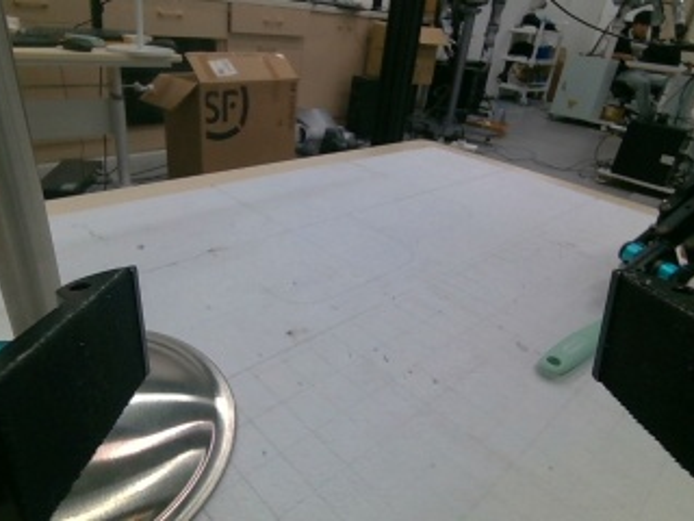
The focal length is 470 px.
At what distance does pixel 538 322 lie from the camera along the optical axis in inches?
13.27

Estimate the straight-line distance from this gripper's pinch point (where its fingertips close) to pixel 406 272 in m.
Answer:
0.268

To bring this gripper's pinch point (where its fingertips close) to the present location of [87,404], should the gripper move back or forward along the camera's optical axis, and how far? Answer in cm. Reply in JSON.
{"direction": "back", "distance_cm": 4.1}

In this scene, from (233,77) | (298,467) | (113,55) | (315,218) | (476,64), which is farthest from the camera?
(476,64)

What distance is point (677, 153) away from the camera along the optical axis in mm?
3045

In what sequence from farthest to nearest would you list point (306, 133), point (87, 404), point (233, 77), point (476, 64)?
point (476, 64)
point (306, 133)
point (233, 77)
point (87, 404)

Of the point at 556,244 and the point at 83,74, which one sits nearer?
the point at 556,244

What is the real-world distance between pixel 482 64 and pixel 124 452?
4.272 metres

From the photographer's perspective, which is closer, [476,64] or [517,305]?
[517,305]

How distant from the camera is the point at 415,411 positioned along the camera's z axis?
244mm

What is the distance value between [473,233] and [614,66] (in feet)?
15.861

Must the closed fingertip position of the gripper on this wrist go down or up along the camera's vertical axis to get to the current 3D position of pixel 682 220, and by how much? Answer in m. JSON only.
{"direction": "up", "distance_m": 0.036}

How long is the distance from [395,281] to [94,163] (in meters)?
2.312

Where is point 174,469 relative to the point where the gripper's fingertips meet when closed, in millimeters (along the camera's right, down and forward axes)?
(-75, 79, 77)

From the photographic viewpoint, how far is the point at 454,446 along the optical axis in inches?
8.96

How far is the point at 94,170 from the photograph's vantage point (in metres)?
2.162

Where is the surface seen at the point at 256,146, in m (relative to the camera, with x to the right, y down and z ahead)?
(-0.398, -0.502, 2.058)

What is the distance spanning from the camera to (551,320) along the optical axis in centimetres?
34.1

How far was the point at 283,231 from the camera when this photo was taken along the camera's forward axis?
0.420 meters

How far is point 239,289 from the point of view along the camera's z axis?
1.071 feet

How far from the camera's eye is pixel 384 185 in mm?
574

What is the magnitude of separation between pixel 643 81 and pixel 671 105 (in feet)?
1.370

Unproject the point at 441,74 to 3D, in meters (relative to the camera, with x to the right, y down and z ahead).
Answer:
(0.744, -1.473, 3.769)

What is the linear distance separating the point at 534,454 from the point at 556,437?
0.80 inches

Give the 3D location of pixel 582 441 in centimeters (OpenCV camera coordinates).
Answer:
(11.8, 9.1, 24.1)

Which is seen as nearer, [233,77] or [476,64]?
[233,77]

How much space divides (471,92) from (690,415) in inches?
167.00
